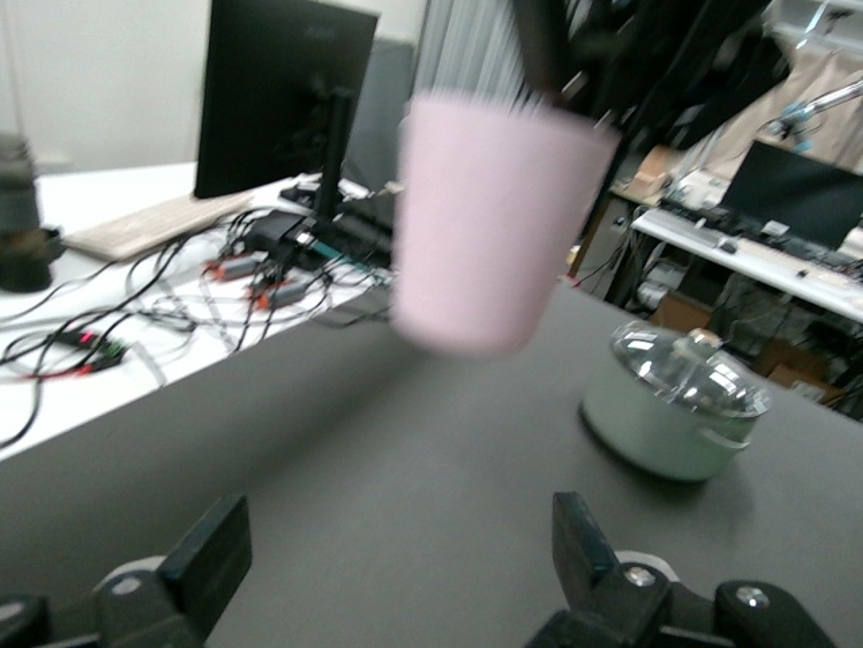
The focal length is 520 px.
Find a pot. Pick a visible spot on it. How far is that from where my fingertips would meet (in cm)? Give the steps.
Where the fingertips would meet: at (403, 527), depth ≈ 16.4 cm
Pot: at (676, 405), depth ≈ 69.9 cm
Ahead = object depth − fingertip depth = 69.9 − 16.4 = 53.5 cm
Right of the fingertips ≈ 33.3 cm
Down from the fingertips ≈ 4.0 cm
Straight-line distance = √(ahead² + right² + down²) = √(53.5² + 33.3² + 4.0²) = 63.1 cm
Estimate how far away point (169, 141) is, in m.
2.382
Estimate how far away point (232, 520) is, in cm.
14.0
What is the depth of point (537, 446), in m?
0.758
